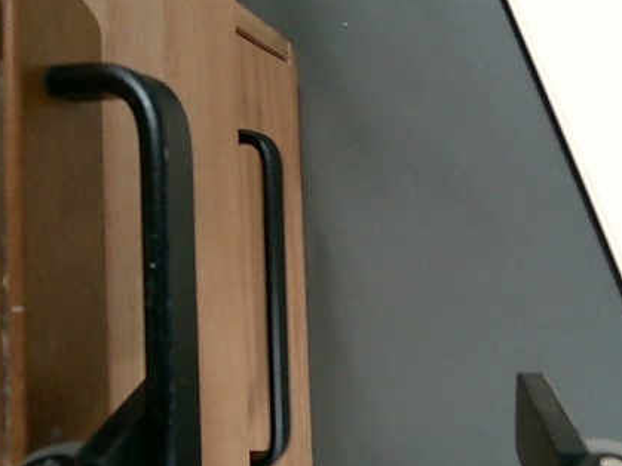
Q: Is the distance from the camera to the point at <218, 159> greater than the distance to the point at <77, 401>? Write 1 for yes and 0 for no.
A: 1
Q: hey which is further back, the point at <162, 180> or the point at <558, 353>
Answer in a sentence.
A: Given the point at <162, 180> and the point at <558, 353>, the farther one from the lens is the point at <558, 353>.
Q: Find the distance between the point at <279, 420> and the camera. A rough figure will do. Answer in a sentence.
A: From the viewpoint of this photo, the point at <279, 420> is 30 centimeters away.
